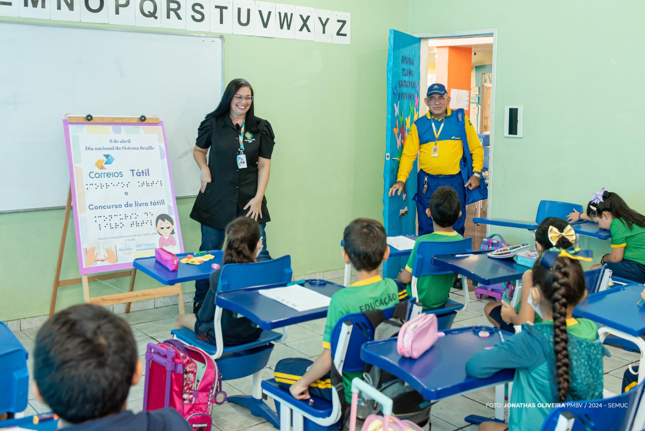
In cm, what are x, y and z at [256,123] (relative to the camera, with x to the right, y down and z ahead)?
(-48, -67, 439)

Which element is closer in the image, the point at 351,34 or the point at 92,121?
the point at 92,121

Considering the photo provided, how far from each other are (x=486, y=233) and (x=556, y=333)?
486 cm

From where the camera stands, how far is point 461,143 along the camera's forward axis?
16.4ft

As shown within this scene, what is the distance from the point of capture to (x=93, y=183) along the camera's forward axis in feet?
12.9

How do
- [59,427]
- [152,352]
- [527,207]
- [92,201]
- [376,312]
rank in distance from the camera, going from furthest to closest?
[527,207], [92,201], [152,352], [376,312], [59,427]

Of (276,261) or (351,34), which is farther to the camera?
(351,34)

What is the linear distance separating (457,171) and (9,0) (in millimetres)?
3478

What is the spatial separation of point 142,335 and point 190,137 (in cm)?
154

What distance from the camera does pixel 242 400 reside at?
300 cm

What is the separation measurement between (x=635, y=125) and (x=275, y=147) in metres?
2.84

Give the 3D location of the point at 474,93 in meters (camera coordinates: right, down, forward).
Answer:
(3.75, -3.00, 14.79)

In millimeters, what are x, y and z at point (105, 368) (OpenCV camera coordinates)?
(-397, 281, 1098)

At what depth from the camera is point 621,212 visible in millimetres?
4160

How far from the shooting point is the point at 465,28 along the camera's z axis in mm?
5535

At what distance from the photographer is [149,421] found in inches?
46.5

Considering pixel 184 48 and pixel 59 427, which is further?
pixel 184 48

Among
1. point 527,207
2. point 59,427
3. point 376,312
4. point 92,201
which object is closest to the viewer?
point 59,427

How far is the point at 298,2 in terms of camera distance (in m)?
5.11

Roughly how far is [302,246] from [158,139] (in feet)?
5.73

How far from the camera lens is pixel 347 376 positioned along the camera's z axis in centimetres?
208

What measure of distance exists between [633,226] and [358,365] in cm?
289

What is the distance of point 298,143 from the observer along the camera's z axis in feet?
17.3
